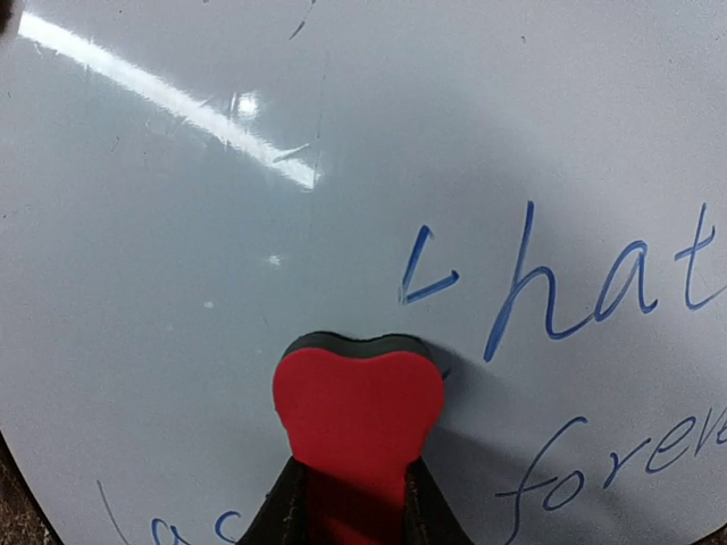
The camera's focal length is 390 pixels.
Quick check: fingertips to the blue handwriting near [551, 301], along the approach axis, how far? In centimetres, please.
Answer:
Projected onto the approach axis, the distance from the fingertips to the blue handwriting near [551, 301] comes to 2.3 cm.
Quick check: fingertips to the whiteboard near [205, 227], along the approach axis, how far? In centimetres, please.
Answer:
Projected onto the approach axis, the distance from the fingertips to the whiteboard near [205, 227] comes to 2.7 cm.
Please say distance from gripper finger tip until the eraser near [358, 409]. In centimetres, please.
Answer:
From the end effector fingertips to the eraser near [358, 409] it is 2.5 cm.
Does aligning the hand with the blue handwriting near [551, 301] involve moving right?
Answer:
Yes
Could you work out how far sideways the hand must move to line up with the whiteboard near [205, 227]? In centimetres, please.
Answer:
Centering the tool tip on the whiteboard near [205, 227] calls for a sideways translation of 3.8 cm to the left.
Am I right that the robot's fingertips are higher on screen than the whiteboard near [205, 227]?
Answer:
No.
